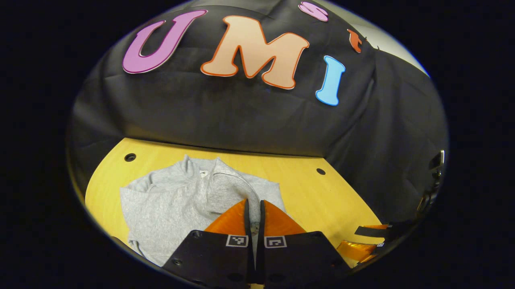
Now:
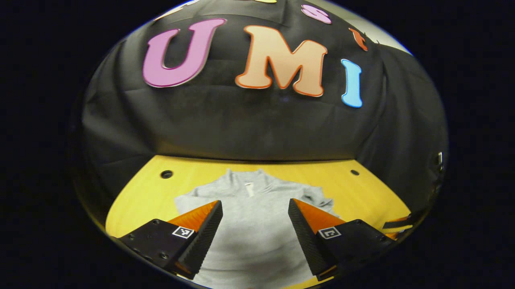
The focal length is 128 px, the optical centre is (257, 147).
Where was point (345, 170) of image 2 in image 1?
[311, 168]
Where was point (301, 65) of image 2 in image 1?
[274, 56]
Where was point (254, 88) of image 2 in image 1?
[218, 76]
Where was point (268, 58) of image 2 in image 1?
[238, 47]
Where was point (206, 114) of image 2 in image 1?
[171, 100]
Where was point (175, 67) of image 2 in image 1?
[149, 55]
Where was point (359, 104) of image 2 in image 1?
[335, 102]
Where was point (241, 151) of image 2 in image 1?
[201, 138]
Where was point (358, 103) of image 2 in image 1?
[334, 101]
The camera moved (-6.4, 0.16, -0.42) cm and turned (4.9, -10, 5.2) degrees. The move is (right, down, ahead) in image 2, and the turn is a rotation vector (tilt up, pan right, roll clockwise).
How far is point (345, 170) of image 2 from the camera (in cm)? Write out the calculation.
Same point in image 1: (311, 168)
Lens distortion: too large to triangulate
Depth by eye ≈ 50.6 cm
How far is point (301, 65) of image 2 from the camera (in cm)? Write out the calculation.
Same point in image 1: (274, 56)
Lens distortion: too large to triangulate
Depth by eye ≈ 34.1 cm
